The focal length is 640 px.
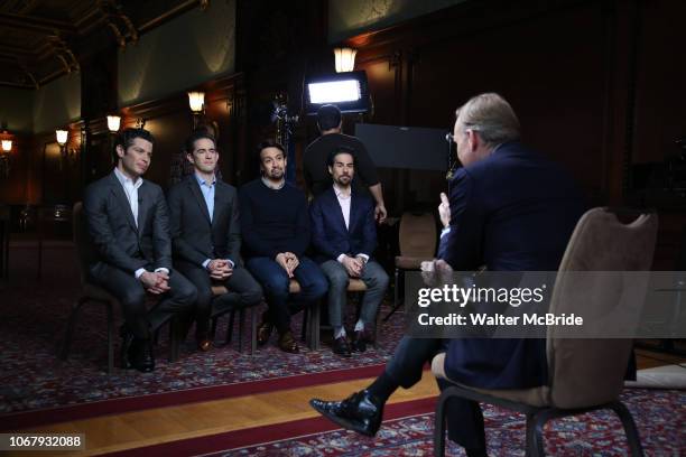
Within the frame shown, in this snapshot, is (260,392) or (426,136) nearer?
(260,392)

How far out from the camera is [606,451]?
2338mm

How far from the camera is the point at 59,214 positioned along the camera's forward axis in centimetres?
709

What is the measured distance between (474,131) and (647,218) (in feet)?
1.71

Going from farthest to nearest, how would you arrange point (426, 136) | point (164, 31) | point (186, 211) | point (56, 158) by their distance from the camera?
point (56, 158) > point (164, 31) > point (426, 136) > point (186, 211)

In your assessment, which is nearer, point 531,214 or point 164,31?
point 531,214

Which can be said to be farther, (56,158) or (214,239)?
(56,158)

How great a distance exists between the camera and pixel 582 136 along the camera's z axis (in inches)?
202

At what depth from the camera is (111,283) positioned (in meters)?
3.33

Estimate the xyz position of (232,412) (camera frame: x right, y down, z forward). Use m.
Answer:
(-0.47, 0.79, 2.71)

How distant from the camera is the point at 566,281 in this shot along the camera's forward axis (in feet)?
4.70

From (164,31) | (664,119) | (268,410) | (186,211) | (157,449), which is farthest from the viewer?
(164,31)

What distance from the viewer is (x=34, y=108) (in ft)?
58.6

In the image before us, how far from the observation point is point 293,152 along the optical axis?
8.32 meters

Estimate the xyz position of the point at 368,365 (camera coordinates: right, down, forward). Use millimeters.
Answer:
(143, 780, 3617)

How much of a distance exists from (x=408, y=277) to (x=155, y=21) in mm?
8864

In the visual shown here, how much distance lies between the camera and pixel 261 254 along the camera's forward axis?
4.02m

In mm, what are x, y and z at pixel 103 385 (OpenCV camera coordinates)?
(-1160, 763, 3088)

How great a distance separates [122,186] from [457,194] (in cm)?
237

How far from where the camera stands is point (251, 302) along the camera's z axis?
3.70m

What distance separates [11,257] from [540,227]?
34.6 ft

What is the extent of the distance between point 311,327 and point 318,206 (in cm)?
79

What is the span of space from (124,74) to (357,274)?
1091cm
